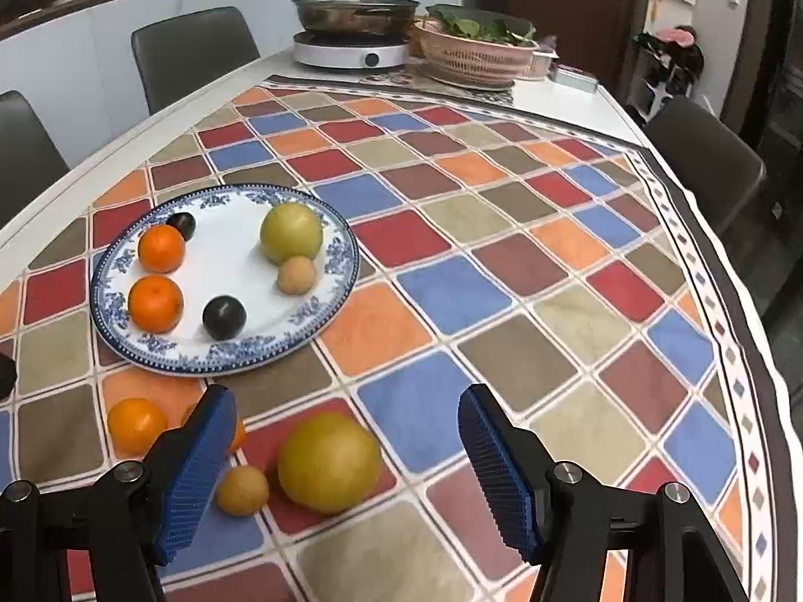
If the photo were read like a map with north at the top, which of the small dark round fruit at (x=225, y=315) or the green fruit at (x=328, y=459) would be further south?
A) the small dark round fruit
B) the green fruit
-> B) the green fruit
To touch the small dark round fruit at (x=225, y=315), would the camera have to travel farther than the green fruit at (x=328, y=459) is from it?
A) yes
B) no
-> A) yes
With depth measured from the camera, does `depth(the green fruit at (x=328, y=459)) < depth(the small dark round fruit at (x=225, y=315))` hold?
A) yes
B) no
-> A) yes
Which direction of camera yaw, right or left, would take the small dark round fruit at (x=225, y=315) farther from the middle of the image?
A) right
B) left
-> A) right
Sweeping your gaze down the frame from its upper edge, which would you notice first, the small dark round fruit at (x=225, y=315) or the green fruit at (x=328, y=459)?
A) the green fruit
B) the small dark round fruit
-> B) the small dark round fruit
